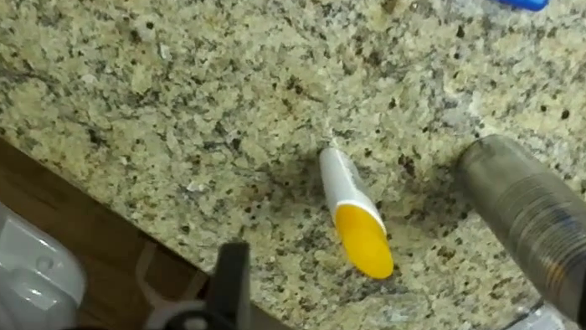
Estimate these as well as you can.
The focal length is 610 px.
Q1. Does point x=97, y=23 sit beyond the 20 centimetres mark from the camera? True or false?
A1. true

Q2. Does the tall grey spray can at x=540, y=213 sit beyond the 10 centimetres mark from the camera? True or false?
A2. true

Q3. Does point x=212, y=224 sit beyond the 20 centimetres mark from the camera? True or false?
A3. true

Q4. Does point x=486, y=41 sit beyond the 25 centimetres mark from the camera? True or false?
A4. true

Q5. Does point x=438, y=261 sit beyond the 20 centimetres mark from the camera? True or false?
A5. true

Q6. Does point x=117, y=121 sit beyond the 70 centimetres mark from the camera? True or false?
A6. false

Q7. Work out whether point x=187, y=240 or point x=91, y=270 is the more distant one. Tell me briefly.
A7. Of the pair point x=187, y=240 and point x=91, y=270, the one farther out is point x=91, y=270.

